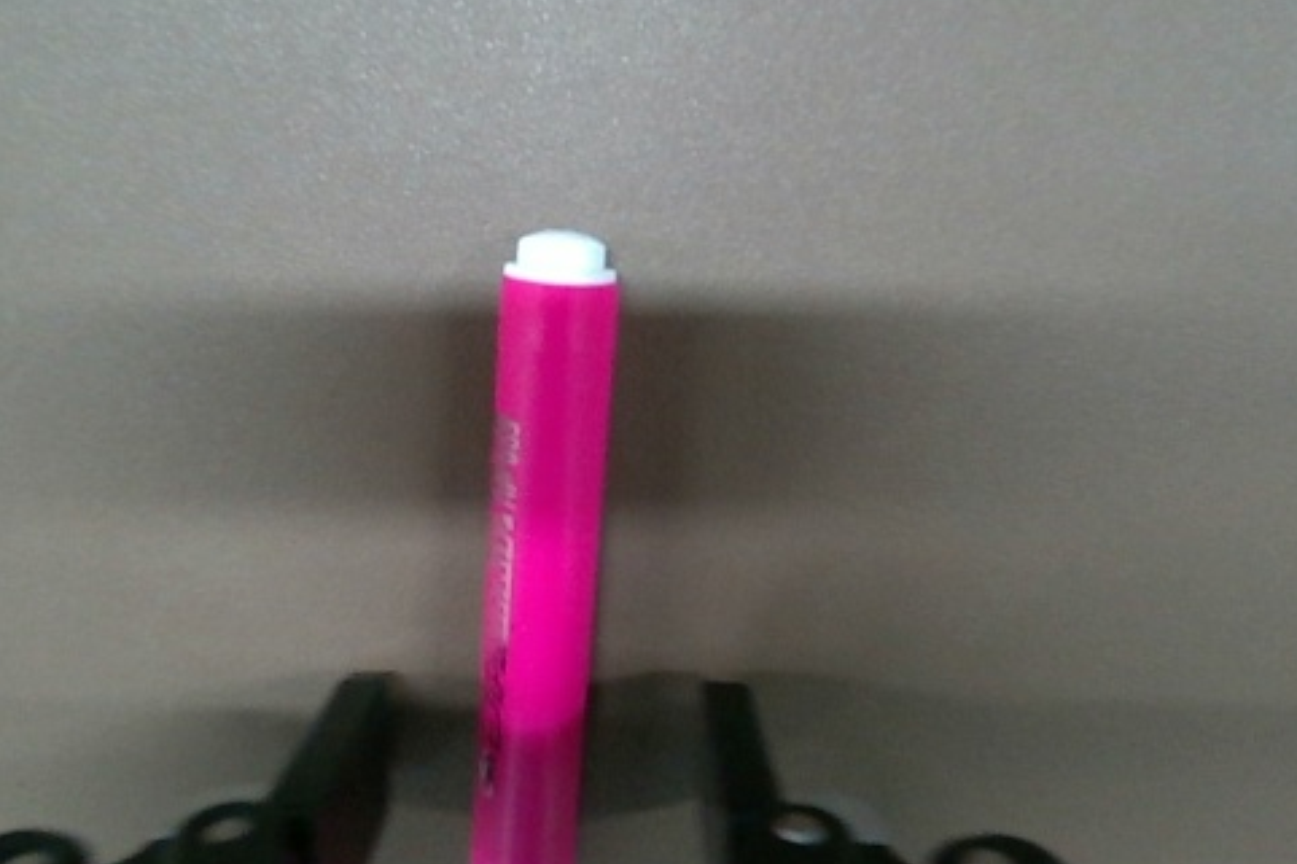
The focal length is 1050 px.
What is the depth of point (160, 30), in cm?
13.4
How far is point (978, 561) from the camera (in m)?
0.149
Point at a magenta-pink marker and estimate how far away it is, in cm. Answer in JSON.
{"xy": [558, 321], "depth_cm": 12.9}
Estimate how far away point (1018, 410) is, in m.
0.145
